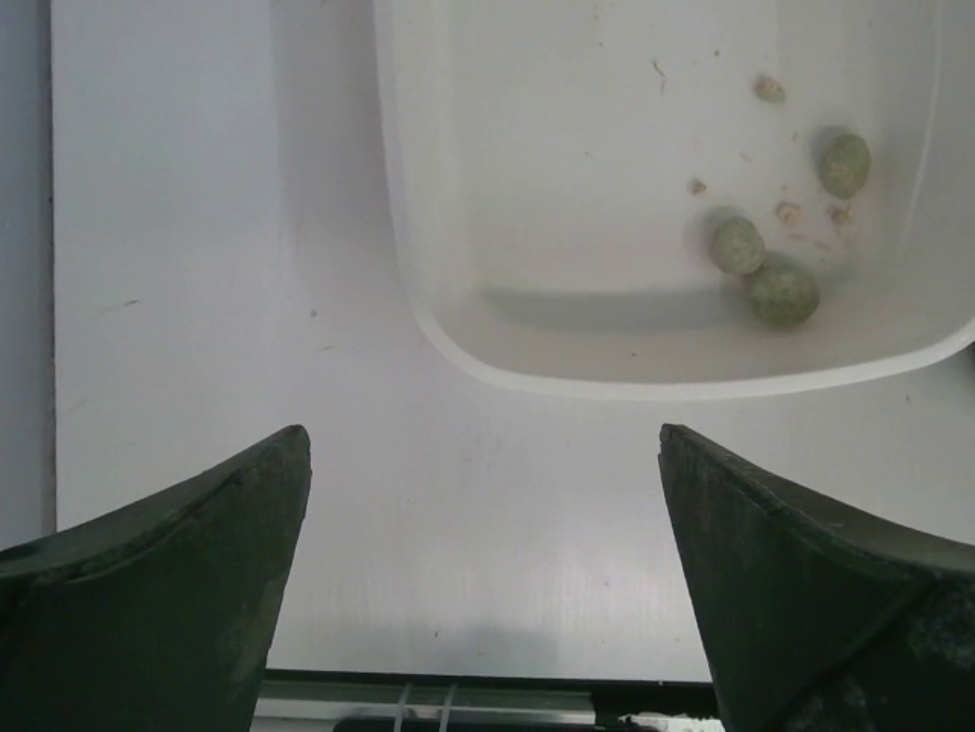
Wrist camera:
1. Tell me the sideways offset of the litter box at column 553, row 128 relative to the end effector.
3.8cm to the right
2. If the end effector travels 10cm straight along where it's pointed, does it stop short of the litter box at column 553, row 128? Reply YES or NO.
YES
